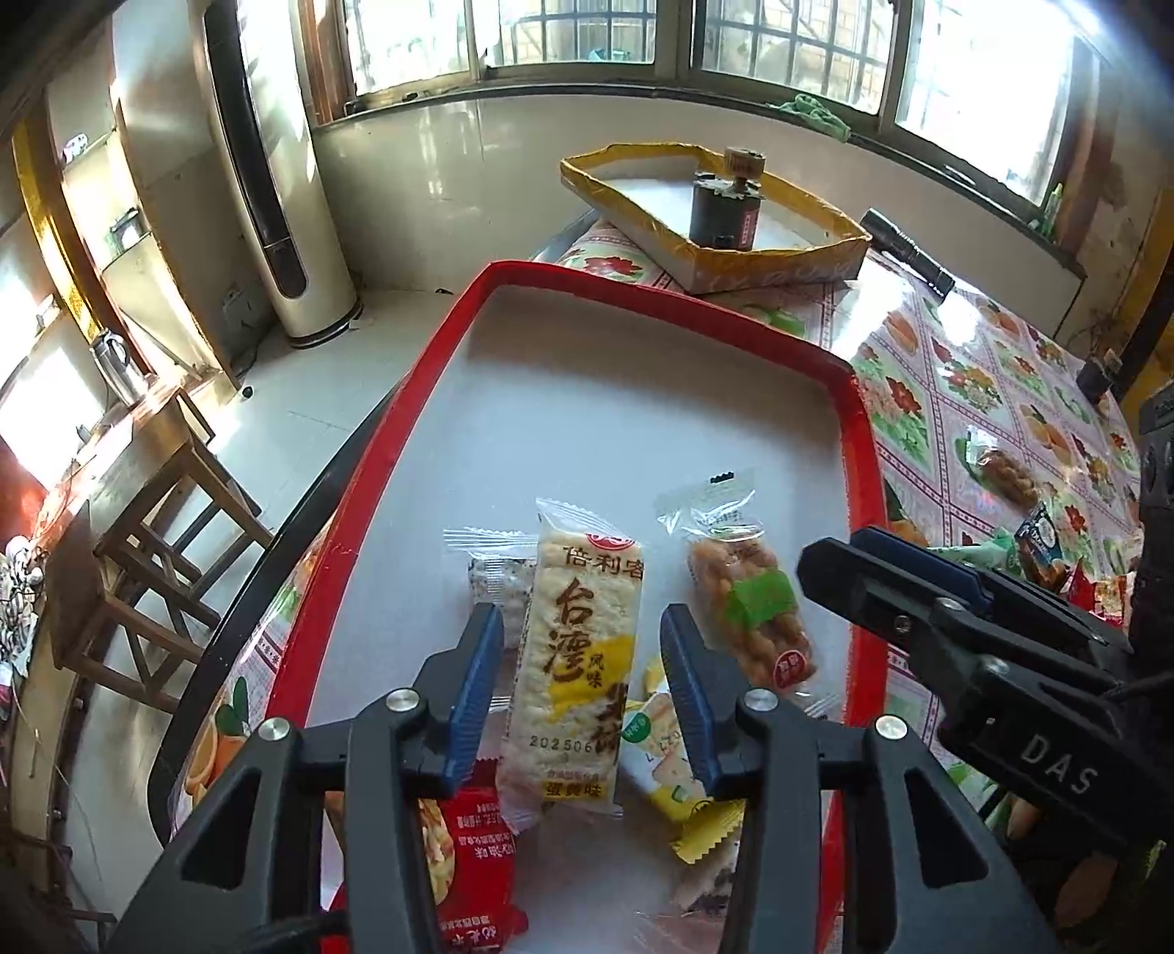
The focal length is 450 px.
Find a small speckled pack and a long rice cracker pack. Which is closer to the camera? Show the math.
Small speckled pack: at (495, 576), depth ≈ 14.4 cm
Long rice cracker pack: at (580, 660), depth ≈ 11.5 cm
Comparison: 11.5 < 14.4
Closer: long rice cracker pack
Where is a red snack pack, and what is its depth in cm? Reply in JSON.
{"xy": [469, 858], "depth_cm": 9.4}
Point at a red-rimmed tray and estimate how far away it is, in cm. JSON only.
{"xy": [448, 323], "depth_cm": 18.4}
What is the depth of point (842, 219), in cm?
29.0
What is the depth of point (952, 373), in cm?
30.6
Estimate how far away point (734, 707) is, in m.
0.07
